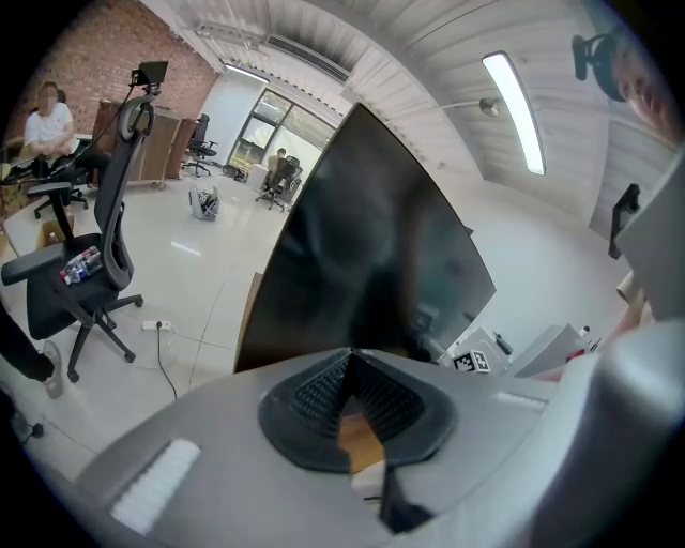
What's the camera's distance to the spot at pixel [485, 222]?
1.70 m
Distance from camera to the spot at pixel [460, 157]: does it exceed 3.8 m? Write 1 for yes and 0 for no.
0
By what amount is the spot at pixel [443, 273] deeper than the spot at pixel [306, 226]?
0.09 m
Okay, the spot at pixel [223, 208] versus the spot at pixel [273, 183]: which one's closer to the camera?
The spot at pixel [223, 208]
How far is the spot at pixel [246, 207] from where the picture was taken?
2.49 m
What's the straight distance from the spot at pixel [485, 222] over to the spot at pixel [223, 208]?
3.75 m
